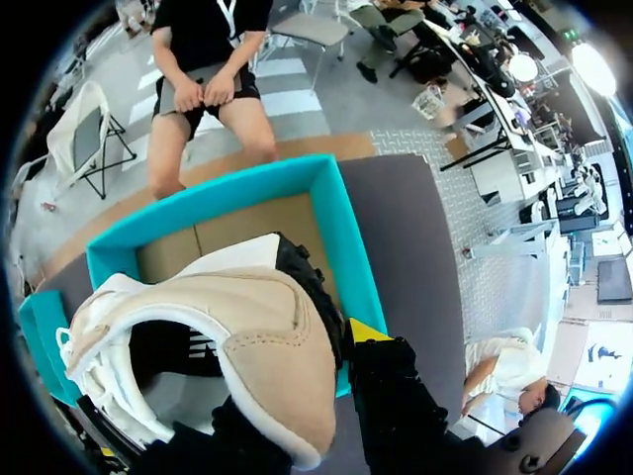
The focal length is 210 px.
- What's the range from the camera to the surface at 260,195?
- It's 29.5 cm away.
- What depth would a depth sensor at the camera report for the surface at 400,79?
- Estimated at 148.5 cm.
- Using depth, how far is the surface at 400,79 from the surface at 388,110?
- Somewhere around 57.6 cm.
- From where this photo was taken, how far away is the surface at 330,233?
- Somewhere near 31.4 cm.
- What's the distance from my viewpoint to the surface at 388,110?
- 138.8 cm from the camera.
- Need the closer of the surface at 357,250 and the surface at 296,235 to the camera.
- The surface at 357,250 is closest.
